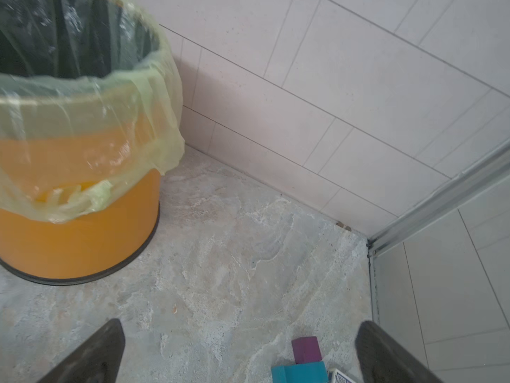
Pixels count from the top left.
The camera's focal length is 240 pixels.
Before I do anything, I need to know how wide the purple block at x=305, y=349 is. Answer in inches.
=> About 1.6 inches across.
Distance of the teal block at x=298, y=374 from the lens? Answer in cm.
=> Close to 33.9 centimetres.
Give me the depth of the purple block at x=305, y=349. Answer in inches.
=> About 13.9 inches.
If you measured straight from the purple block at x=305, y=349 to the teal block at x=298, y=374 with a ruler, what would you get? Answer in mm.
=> I get 31 millimetres.
